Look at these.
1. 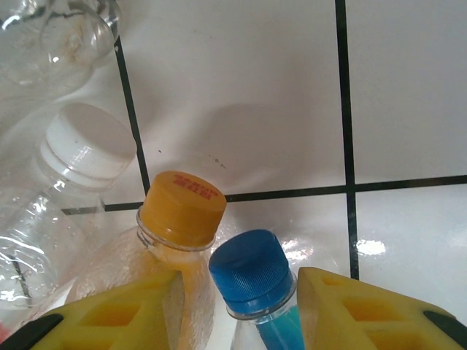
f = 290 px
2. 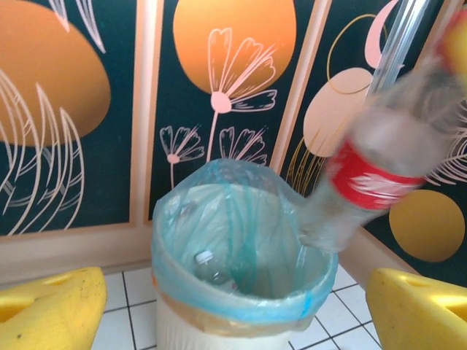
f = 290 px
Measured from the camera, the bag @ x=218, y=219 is 56 centimetres away.
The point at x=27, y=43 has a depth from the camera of 44 centimetres.
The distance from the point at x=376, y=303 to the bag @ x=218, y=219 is 48 centimetres.
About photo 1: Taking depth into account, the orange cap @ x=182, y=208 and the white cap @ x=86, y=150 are 4 centimetres apart.
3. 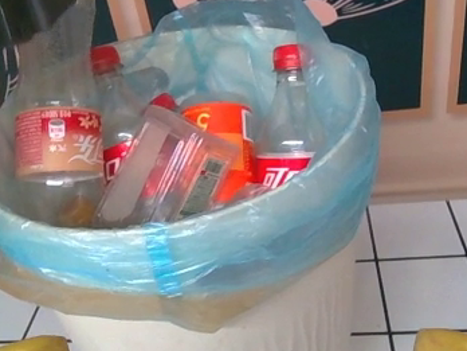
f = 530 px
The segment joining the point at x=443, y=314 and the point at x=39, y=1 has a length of 48 centimetres.
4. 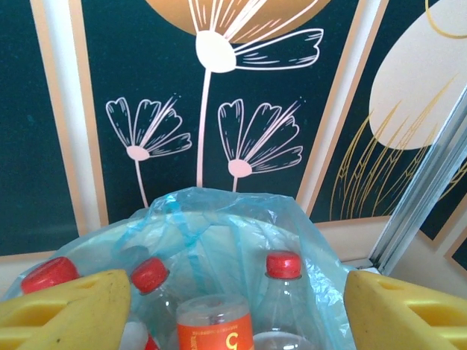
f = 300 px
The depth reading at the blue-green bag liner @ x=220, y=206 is 27 centimetres.
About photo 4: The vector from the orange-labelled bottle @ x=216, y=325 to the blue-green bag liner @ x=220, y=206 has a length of 10 centimetres.
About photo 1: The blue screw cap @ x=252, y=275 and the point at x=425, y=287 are 9 centimetres apart.
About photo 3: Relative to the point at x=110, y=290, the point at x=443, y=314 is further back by 27 centimetres.
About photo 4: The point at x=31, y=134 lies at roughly 34 centimetres from the camera.
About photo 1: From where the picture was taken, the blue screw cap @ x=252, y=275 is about 11 centimetres away.
